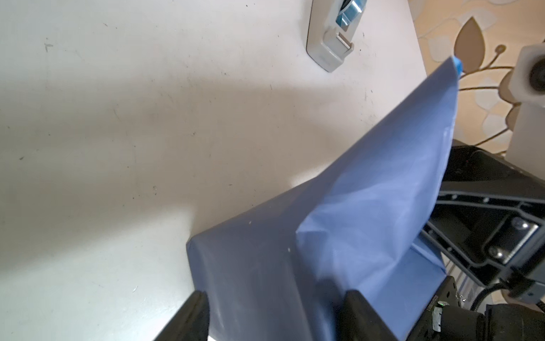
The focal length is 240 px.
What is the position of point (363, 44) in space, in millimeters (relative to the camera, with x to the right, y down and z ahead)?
(158, -206, 407)

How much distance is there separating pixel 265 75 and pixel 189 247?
0.186 meters

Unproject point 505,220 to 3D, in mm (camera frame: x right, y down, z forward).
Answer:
(143, 29, 142)

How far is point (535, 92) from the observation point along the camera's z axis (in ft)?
0.524

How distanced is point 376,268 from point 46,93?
222mm

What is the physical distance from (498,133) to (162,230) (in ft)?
2.335

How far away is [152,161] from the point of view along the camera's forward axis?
19.2 centimetres

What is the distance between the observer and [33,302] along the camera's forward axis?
0.476 ft

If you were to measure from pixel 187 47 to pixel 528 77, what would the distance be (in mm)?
271

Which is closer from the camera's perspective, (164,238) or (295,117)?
(164,238)

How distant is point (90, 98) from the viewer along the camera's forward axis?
0.174 meters

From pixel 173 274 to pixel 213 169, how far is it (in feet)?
0.282

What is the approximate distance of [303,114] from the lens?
29.7cm

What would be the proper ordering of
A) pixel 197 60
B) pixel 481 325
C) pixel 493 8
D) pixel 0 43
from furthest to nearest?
pixel 493 8, pixel 481 325, pixel 197 60, pixel 0 43

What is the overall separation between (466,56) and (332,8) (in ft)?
1.511

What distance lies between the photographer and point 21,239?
14.6 cm

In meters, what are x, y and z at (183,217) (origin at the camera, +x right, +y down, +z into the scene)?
(-0.073, 0.036, 0.200)

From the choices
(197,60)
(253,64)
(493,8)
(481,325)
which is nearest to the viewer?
(197,60)

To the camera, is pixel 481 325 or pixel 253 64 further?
pixel 481 325

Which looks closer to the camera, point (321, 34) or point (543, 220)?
point (543, 220)

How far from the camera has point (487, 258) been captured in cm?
14.8

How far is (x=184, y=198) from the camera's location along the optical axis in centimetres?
20.2

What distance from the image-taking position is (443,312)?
1.298 feet
